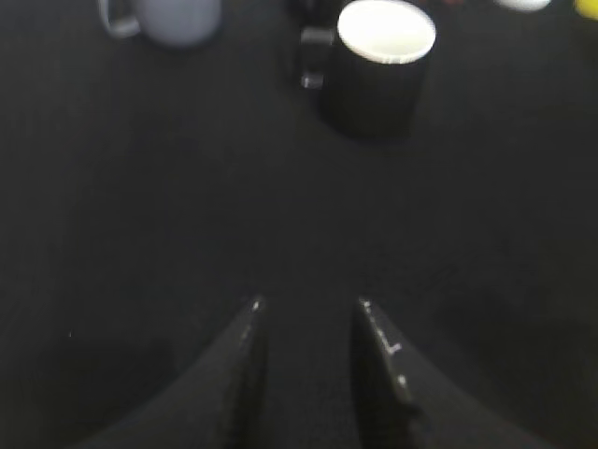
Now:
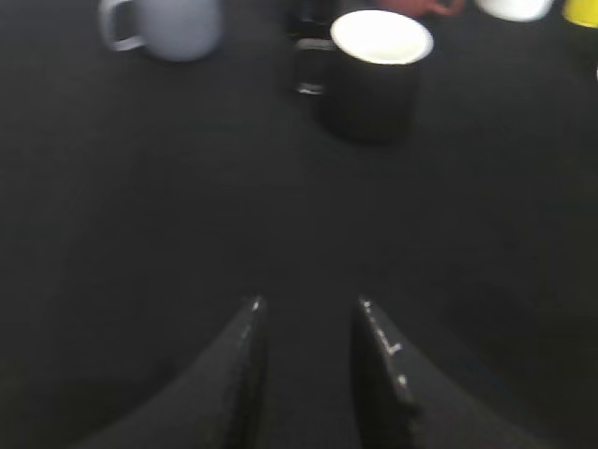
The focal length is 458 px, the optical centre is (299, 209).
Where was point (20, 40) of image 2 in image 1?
[15, 21]
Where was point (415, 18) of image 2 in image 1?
[421, 6]
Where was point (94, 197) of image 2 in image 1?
[91, 191]
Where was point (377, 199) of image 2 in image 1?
[376, 199]
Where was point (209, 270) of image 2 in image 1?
[206, 270]
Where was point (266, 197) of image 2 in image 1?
[265, 195]
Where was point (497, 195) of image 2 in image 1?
[498, 196]
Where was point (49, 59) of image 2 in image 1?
[44, 42]
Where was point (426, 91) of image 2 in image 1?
[430, 84]
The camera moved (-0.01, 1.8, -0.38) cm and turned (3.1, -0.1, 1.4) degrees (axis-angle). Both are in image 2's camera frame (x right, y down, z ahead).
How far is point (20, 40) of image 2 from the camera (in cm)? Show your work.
In image 1: (15, 21)
Lens distortion: small
Corrected for the turn = (15, 21) rotated by (-3.1, 0.1, -1.4) degrees = (18, 56)
Shift in y = 56 - 40 = 16 px
Pixels from centre = 56 - 209 = -153 px
Depth = (focal length * move down - pixels from centre * move ahead) / shift = (458 * 1.8 - (-153) * (-0.38)) / 16 = (824.4 - 58.14) / 16 = 766.26 / 16 = 47.9 cm
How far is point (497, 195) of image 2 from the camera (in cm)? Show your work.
In image 1: (498, 196)
Lens distortion: small
Corrected for the turn = (498, 196) rotated by (-3.1, 0.1, -1.4) degrees = (499, 216)
Shift in y = 216 - 195 = 21 px
Pixels from centre = 216 - 209 = 7 px
Depth = (focal length * move down - pixels from centre * move ahead) / shift = (458 * 1.8 - 7 * (-0.38)) / 21 = (824.4 - (-2.66)) / 21 = 827.06 / 21 = 39.4 cm
